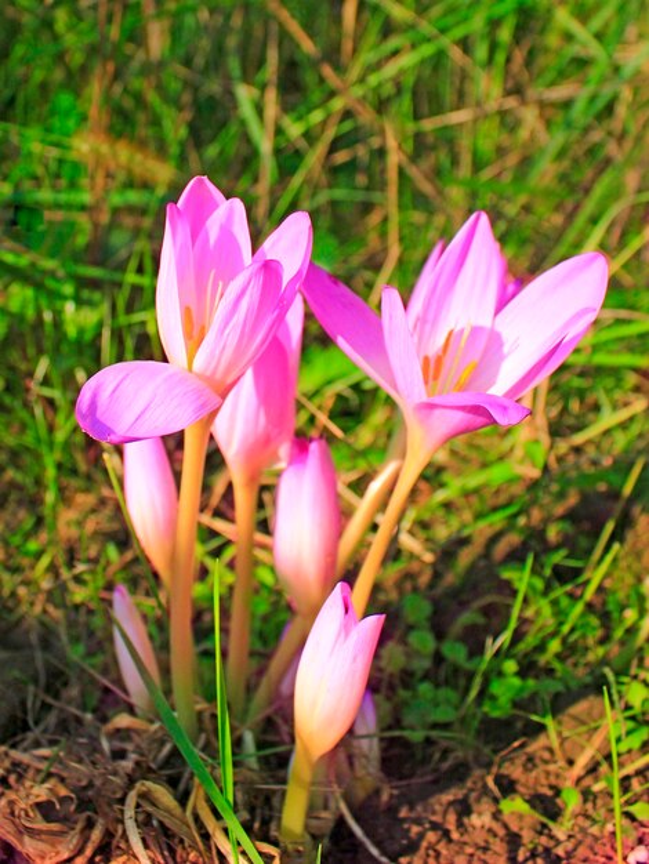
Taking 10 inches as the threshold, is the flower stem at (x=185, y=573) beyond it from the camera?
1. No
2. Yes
2.

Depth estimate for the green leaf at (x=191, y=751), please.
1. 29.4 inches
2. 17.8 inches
2.

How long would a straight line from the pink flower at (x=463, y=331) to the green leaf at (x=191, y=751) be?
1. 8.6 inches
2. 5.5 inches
2.

